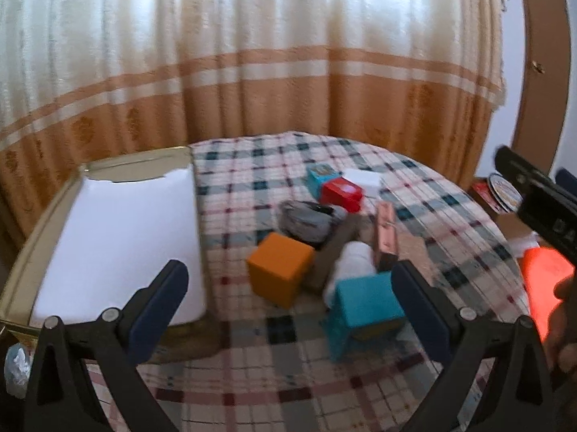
Hey, the place where the orange block at pixel (x=281, y=260) is: how would the box at pixel (x=196, y=338) have to move to get there, in the camera's left/right, up/down and forward/back? Answer in meters. Count right and down and forward as positive.
Answer: 0.050, -0.038, 0.054
If the box at pixel (x=196, y=338) stays put, which way does the red block at pixel (x=339, y=191) go to reach it, right or left?
Answer: left
Considering only the image's vertical axis, to reach the box at pixel (x=196, y=338), which way does the red block at pixel (x=339, y=191) need to move?
Answer: down
Does the orange block at pixel (x=281, y=260) measure less than 0.088 m in width?
Answer: yes
